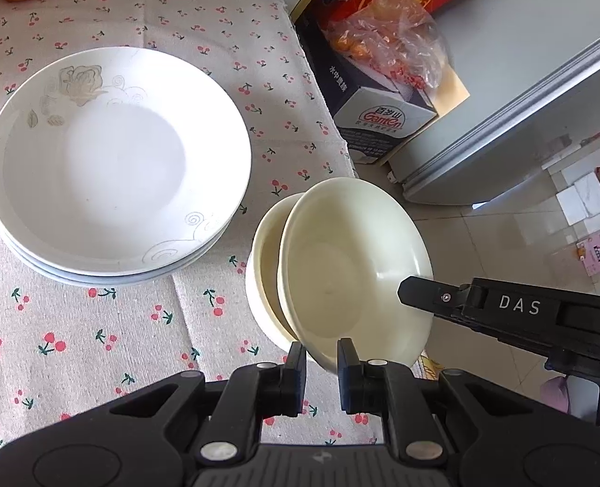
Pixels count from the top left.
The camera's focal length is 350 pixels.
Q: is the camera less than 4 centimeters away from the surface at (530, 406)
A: No.
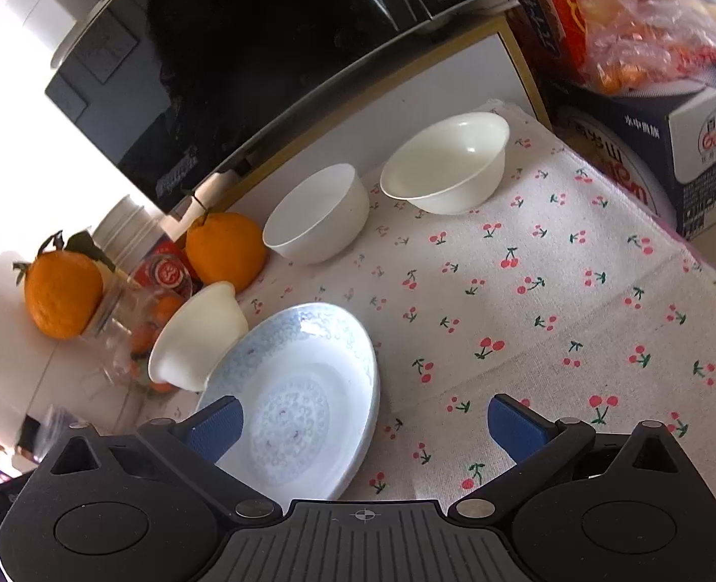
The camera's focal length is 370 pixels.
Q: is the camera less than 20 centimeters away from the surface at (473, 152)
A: No.
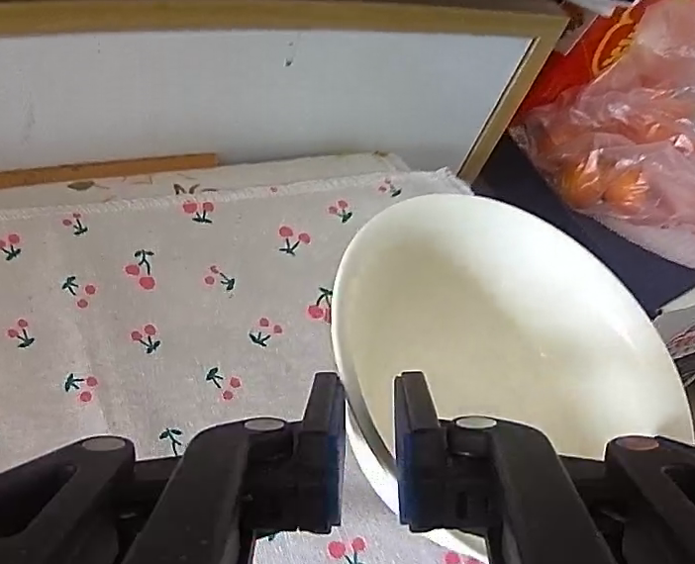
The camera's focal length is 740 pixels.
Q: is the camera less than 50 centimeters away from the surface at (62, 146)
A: Yes.
